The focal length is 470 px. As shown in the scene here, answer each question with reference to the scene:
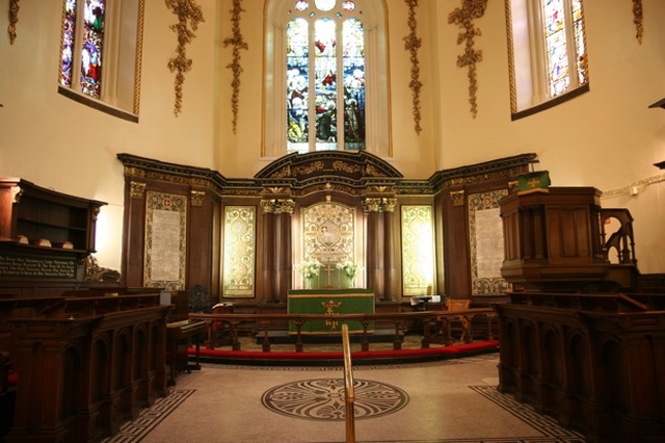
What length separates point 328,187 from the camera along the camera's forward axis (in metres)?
14.0

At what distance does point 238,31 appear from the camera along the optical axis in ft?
49.5

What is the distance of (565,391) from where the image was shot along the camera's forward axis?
4.79 m

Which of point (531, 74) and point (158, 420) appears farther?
point (531, 74)

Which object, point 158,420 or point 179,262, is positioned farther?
point 179,262

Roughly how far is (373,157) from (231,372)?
8027 mm

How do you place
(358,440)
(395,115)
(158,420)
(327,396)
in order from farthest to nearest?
(395,115), (327,396), (158,420), (358,440)

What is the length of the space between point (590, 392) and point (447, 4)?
12760 millimetres

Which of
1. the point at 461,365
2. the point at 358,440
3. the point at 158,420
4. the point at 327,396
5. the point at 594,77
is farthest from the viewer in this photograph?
the point at 594,77

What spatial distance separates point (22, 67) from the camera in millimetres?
9125

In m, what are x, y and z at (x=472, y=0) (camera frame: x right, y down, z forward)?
(4.08, -6.45, 13.79)

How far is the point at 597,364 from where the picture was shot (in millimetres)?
4348

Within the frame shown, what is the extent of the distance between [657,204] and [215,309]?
9836mm

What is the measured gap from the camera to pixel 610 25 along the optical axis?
33.0ft

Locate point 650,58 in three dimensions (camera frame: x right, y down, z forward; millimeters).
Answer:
(6175, -3153, 9156)

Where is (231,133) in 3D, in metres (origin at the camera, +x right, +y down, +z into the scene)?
(-3.20, -2.77, 14.91)

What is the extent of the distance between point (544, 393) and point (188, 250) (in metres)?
9.80

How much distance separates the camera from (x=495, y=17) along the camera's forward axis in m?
13.4

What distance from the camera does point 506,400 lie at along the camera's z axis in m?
5.82

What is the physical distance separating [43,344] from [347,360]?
2.60 meters

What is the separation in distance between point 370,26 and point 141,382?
44.9 ft

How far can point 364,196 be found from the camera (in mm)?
13938

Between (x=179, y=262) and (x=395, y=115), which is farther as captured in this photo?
(x=395, y=115)
